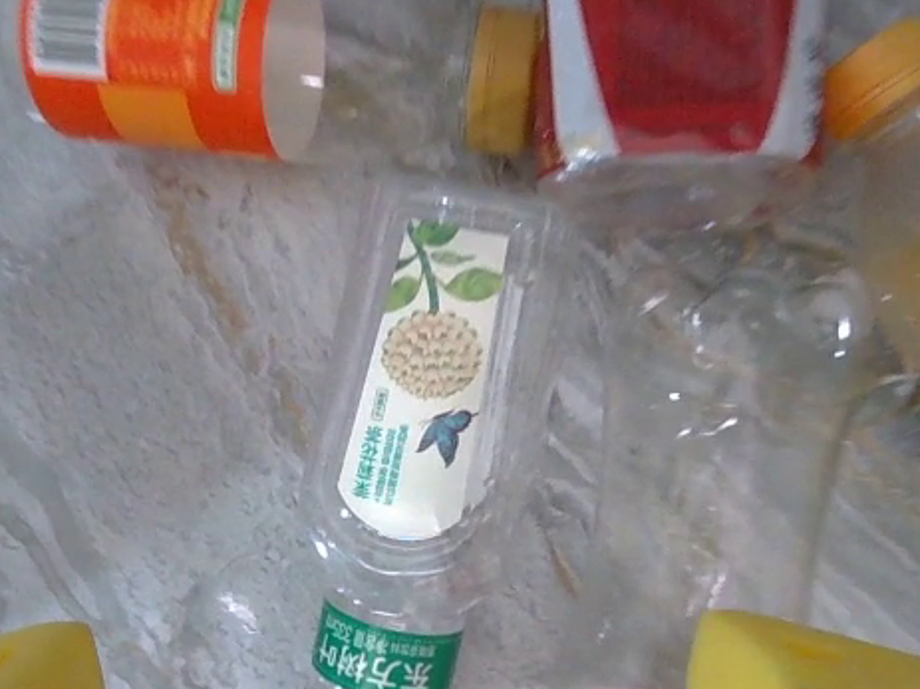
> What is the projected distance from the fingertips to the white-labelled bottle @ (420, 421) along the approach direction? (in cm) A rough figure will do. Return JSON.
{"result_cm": 9}
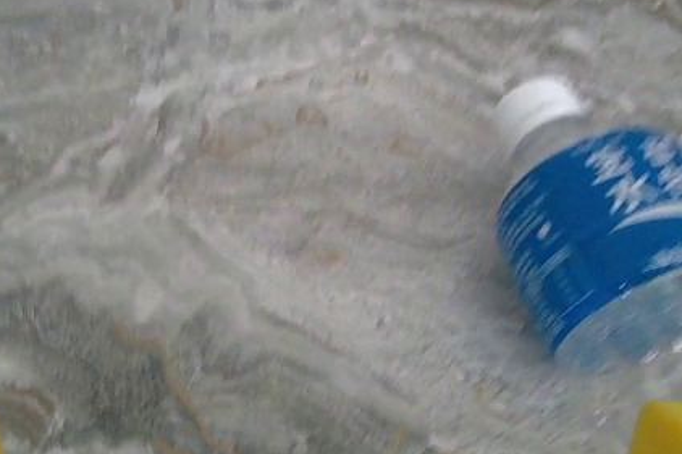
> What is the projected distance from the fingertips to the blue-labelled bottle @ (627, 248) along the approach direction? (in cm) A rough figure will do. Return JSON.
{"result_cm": 7}
